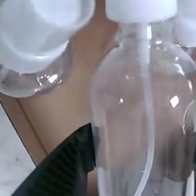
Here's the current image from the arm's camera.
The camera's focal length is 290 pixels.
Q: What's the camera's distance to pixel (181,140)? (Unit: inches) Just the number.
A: 4.5
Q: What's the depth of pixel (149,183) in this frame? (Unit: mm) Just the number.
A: 122
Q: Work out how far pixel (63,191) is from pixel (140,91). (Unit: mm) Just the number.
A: 43
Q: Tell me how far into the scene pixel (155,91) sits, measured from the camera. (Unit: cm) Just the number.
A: 10.6
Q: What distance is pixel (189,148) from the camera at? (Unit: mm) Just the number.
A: 119
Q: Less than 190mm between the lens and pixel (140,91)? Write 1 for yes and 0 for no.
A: 1
